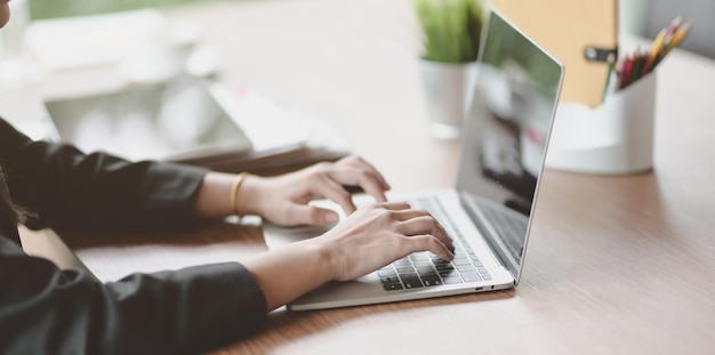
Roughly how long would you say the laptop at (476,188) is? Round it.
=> ~0.3 m.
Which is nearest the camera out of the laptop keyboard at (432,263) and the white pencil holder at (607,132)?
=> The laptop keyboard.
